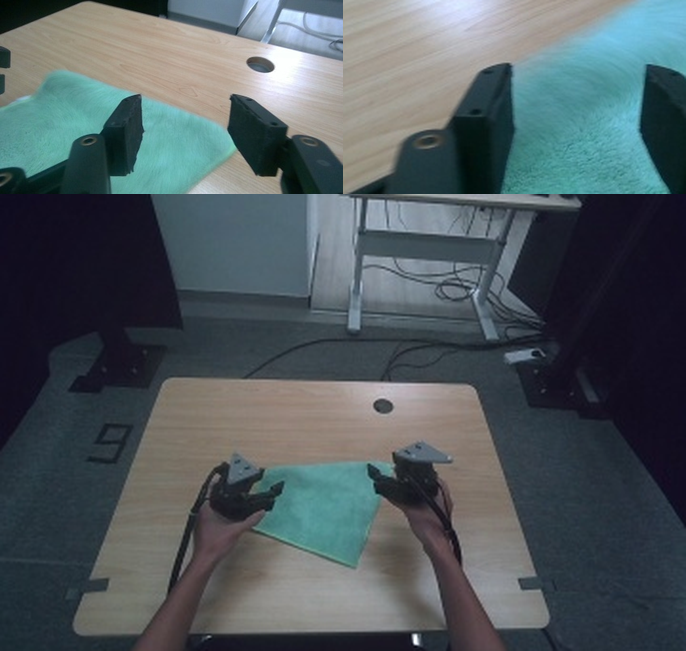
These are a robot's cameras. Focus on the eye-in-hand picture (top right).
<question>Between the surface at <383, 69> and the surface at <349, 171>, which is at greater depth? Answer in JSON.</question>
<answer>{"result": "surface at <383, 69>"}</answer>
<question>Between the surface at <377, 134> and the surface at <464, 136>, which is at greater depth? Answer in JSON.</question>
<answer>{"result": "surface at <377, 134>"}</answer>
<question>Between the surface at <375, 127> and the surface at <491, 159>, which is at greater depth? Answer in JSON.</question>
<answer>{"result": "surface at <375, 127>"}</answer>
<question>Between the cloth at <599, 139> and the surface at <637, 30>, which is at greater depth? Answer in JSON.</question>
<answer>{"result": "surface at <637, 30>"}</answer>
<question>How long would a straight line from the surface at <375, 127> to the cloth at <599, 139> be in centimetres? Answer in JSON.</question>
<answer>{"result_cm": 13.4}</answer>
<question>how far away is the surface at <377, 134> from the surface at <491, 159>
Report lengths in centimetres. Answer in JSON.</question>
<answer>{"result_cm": 14.1}</answer>
